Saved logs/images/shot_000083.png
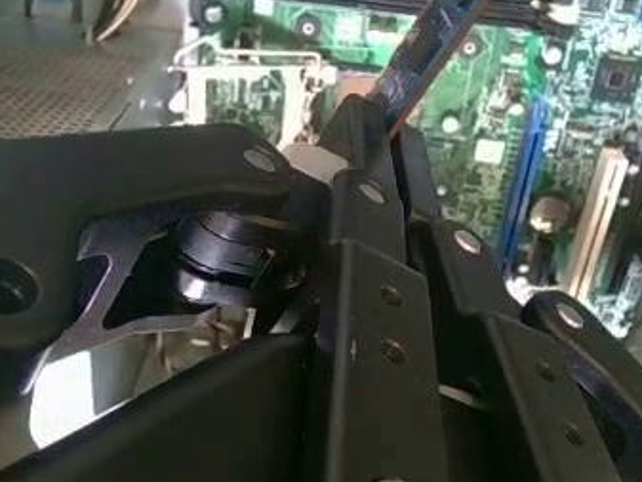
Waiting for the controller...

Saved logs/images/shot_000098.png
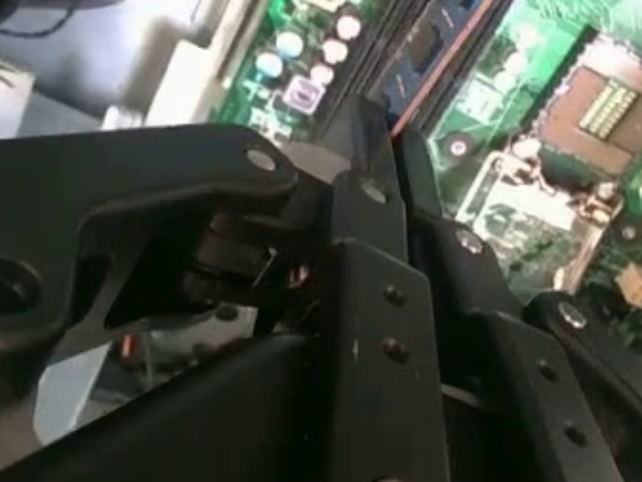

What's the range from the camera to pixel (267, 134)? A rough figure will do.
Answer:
Somewhere near 26 cm.
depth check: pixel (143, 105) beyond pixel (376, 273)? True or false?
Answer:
True
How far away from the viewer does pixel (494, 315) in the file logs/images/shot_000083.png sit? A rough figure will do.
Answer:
Approximately 10 cm.
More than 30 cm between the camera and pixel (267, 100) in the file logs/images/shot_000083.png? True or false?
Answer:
True
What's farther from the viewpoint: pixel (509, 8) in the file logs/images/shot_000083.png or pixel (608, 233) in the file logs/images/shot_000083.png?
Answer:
Pixel (608, 233) in the file logs/images/shot_000083.png is further away.
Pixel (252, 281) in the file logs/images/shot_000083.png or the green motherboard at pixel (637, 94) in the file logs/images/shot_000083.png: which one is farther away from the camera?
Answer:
The green motherboard at pixel (637, 94) in the file logs/images/shot_000083.png sits farther back.
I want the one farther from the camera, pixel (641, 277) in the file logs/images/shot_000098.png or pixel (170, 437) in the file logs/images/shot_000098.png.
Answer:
Pixel (641, 277) in the file logs/images/shot_000098.png, by depth.
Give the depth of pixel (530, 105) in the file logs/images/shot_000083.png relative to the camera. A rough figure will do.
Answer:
35 cm.
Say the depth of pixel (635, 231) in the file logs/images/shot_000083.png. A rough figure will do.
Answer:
Depth: 38 cm.
